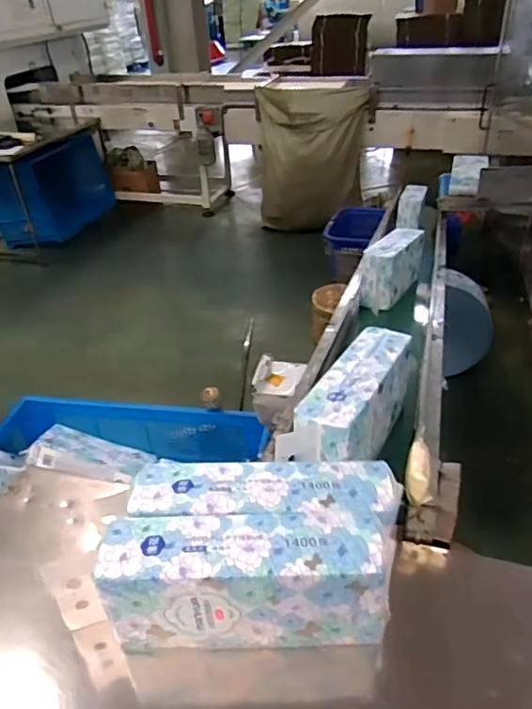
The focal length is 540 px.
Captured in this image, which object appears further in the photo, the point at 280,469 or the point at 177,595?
the point at 280,469

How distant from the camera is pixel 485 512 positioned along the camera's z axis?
1868 mm

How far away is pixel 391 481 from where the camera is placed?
724mm

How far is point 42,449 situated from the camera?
1.585 metres

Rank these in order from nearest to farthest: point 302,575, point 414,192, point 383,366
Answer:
point 302,575 < point 383,366 < point 414,192

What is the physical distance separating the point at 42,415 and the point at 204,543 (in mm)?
1258

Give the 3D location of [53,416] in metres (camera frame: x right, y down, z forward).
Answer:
(-0.688, 0.199, 1.737)

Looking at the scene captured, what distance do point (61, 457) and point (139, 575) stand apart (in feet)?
3.505

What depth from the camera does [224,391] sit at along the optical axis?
2.262 m

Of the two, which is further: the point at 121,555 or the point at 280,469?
the point at 280,469

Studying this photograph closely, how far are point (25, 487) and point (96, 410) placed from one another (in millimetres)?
828

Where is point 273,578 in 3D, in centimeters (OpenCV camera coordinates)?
(0.9, 25.9, 62.1)

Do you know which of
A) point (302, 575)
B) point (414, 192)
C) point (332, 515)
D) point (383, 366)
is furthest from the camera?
point (414, 192)

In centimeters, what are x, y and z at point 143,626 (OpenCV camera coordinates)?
(-15.5, 34.3, 67.7)

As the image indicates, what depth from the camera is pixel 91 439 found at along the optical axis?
65.49 inches

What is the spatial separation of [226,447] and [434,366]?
0.778 meters

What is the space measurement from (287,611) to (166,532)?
0.176 metres

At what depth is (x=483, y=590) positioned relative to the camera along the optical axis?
77.0 cm

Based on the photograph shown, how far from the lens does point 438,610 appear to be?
2.541 feet

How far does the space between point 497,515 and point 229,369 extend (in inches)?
47.39

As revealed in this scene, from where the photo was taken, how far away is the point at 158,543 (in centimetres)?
66.0

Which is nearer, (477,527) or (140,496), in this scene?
(140,496)

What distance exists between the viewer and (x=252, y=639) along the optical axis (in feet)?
2.269
